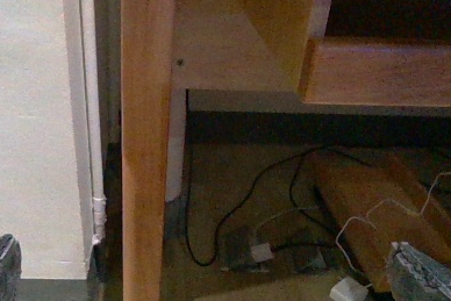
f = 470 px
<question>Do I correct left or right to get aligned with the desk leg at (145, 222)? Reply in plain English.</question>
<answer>Left, judging by the image.</answer>
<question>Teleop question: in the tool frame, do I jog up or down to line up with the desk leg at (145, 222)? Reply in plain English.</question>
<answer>Move down.</answer>
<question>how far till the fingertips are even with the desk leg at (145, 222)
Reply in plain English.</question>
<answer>Around 27.3 cm to go.</answer>
